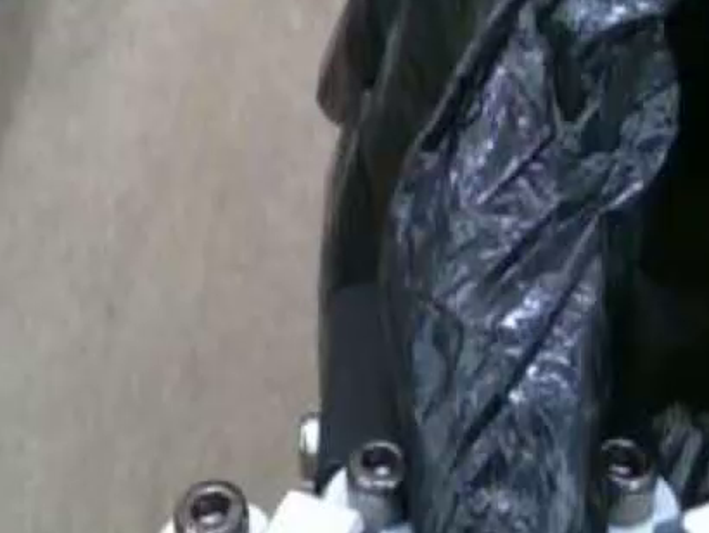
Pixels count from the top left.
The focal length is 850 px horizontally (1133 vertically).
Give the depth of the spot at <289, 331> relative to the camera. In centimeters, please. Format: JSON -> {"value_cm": 48.8}
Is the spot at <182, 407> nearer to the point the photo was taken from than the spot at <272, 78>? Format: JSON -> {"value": true}
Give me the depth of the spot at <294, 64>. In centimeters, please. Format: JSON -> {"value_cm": 55.8}
